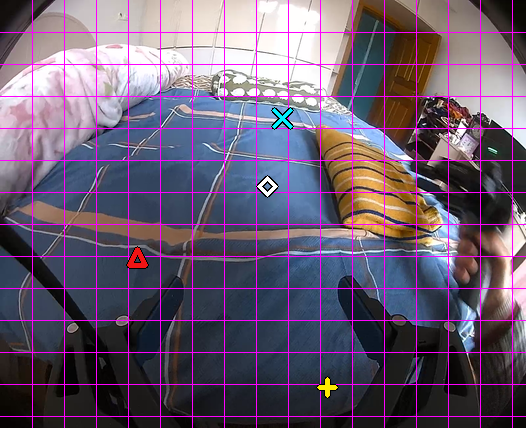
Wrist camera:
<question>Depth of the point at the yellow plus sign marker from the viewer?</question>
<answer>The camera is 4.8 inches from the point at the yellow plus sign marker.</answer>
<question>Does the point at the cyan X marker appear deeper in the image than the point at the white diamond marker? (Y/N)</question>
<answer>Y.</answer>
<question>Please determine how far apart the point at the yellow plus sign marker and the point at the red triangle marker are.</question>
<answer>Best guess: 8.4 inches.</answer>
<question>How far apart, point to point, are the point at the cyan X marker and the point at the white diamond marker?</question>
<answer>Around 14.1 inches, point to point.</answer>
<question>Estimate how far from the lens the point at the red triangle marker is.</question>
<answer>About 6.6 inches.</answer>
